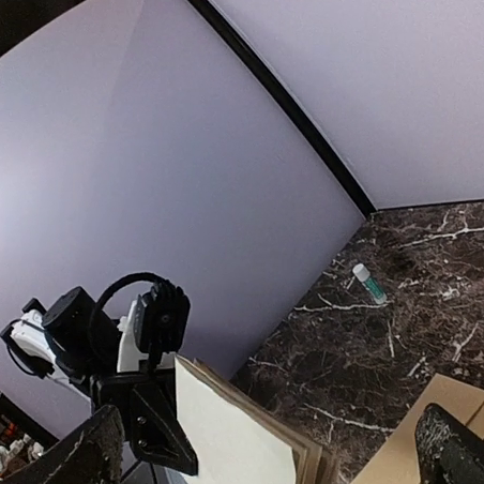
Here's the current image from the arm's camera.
Question: What lateral offset do the fingertips have to make up to be aligned with the envelope?
Answer: Right: 14.8 cm.

Question: how far do the fingers have to go forward to get to the envelope
Answer: ~15.2 cm.

